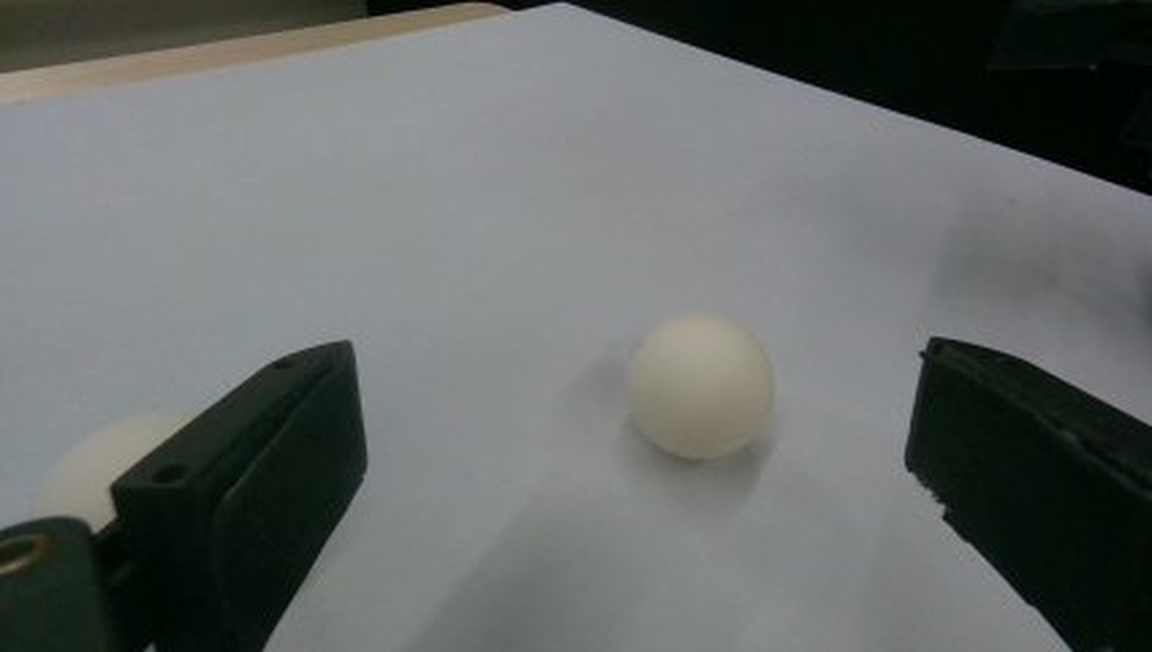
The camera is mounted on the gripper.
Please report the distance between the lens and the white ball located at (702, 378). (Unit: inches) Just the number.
5.8
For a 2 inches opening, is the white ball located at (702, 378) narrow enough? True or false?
True
